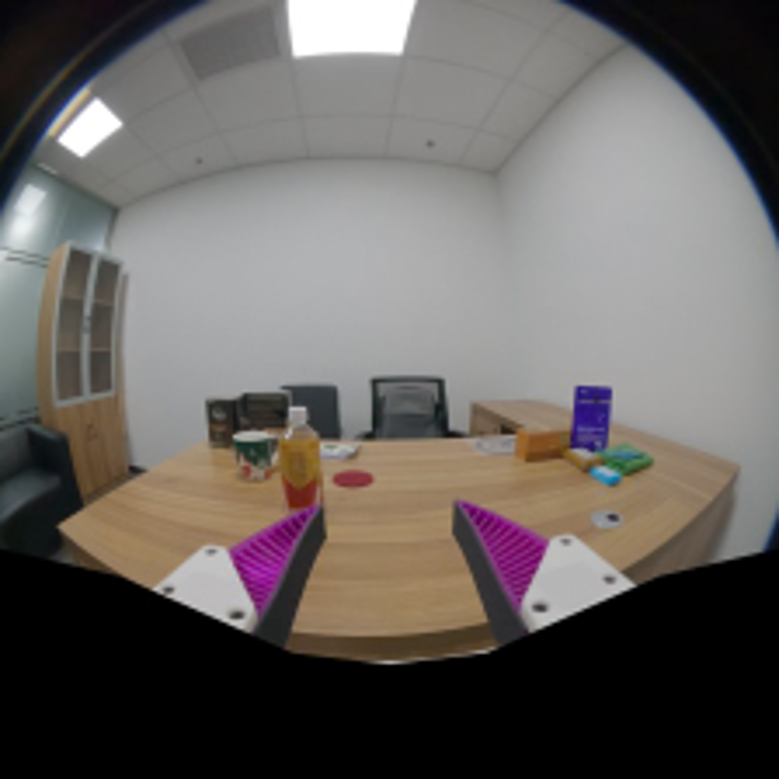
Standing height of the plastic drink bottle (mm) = 170
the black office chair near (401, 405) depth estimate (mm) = 1539
